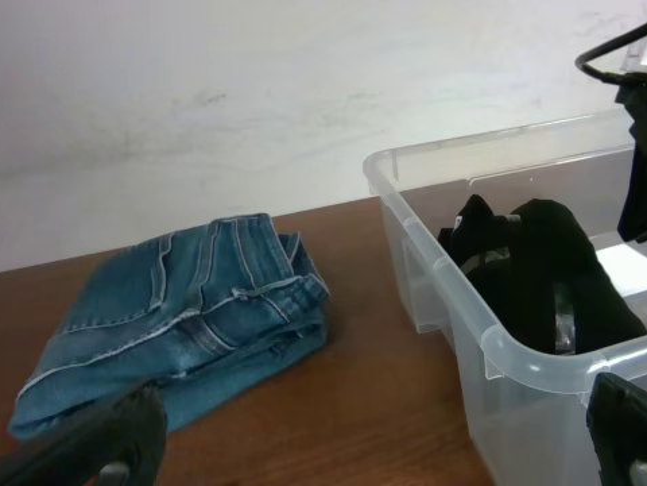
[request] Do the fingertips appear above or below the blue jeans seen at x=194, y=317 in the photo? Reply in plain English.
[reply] In the photo, the fingertips are below the blue jeans seen at x=194, y=317.
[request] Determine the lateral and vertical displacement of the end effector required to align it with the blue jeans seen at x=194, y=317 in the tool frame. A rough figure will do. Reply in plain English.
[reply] Shift 13 cm left and 11 cm down.
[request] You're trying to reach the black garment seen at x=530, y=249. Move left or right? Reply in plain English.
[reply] The black garment? right.
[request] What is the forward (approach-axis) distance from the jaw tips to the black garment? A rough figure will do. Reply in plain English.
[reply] 23 cm or so.
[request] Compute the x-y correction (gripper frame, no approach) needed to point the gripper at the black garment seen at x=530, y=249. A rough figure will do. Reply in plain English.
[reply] Move 12 cm right and 8 cm down.
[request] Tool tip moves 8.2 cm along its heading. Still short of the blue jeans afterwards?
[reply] Yes
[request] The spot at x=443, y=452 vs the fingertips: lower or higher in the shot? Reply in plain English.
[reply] In the shot, the spot at x=443, y=452 appears lower than the fingertips.
